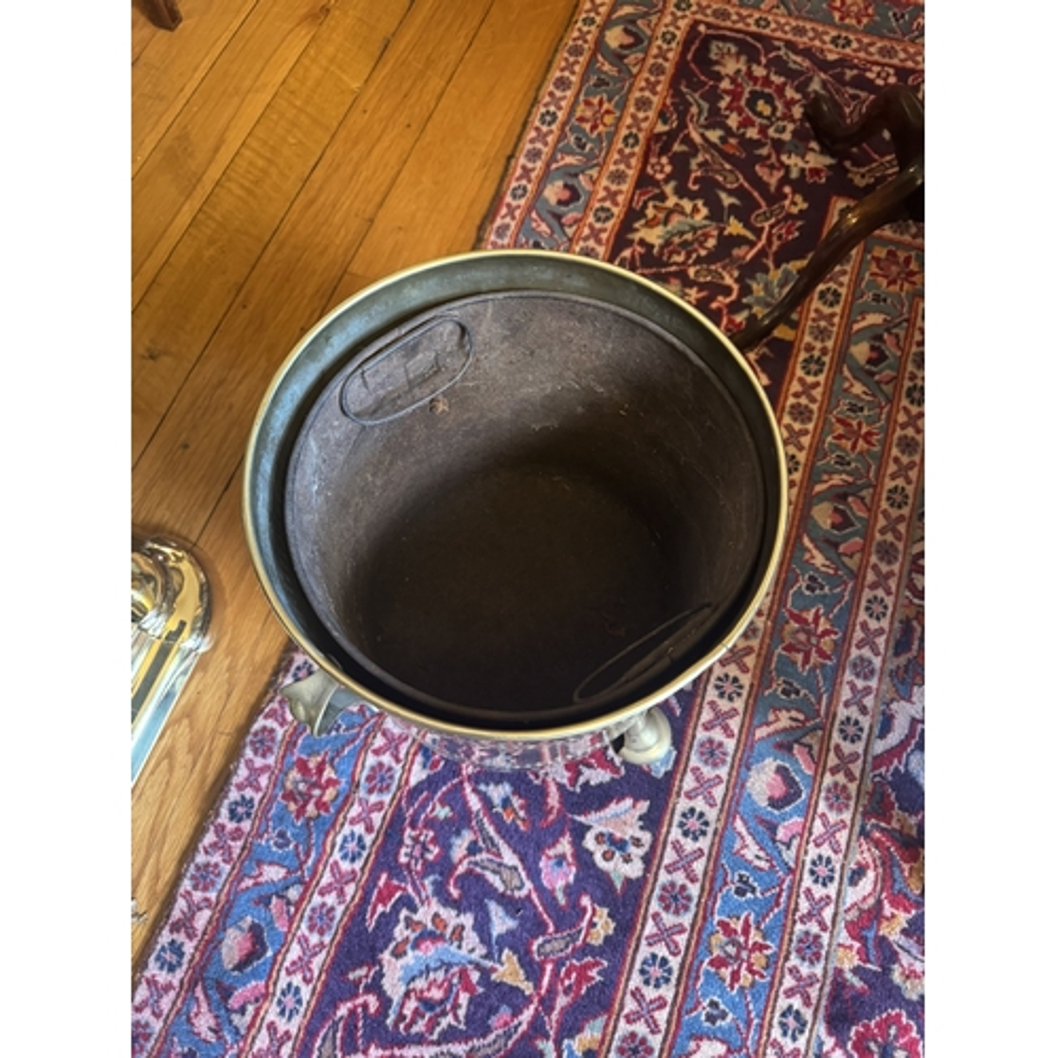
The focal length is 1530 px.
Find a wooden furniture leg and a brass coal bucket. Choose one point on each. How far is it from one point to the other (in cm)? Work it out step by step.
Wooden furniture leg: at (868, 210), depth ≈ 106.1 cm
Brass coal bucket: at (515, 504), depth ≈ 99.5 cm
Gap in the image plane ≈ 31.9 cm
Depth gap = 106.1 − 99.5 = 6.6 cm
Distance = √(gap in the image plane² + depth gap²) = √(31.9² + 6.6²) = 32.6 cm
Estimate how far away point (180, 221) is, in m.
1.186
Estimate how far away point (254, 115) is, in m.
1.227
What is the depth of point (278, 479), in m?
0.847
